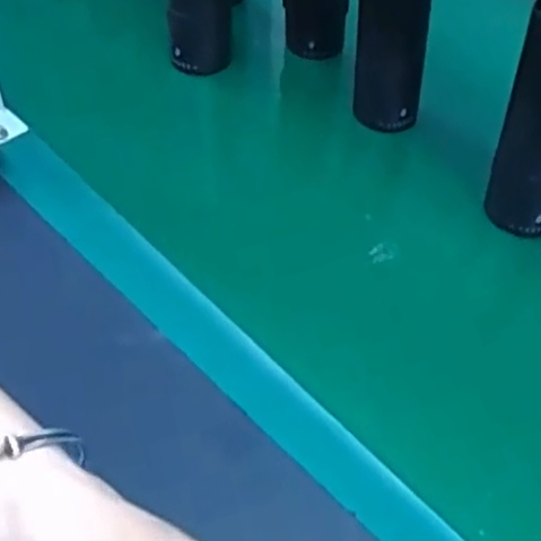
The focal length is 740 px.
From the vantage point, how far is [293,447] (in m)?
0.412

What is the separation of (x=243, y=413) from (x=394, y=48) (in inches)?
11.91

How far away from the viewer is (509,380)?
22.37 inches

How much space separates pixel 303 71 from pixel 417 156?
0.451 ft

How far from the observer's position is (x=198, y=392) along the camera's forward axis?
44.1cm

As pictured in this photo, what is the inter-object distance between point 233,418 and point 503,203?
0.802 feet

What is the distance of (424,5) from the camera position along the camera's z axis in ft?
1.733

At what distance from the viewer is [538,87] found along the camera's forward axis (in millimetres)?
461

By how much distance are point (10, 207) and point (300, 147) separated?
12.75 inches

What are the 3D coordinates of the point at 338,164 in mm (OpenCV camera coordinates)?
(68, -106, 723)

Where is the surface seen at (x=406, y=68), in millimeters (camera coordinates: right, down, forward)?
(108, -160, 564)

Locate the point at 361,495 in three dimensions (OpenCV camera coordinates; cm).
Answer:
(4.9, 11.4, 39.7)

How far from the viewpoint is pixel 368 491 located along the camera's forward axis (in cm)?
39.6

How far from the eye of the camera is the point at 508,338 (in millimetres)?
571

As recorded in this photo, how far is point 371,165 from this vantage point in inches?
27.21

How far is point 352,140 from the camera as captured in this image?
27.42 inches

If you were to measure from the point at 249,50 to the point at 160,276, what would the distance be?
373 millimetres

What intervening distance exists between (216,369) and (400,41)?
0.951ft
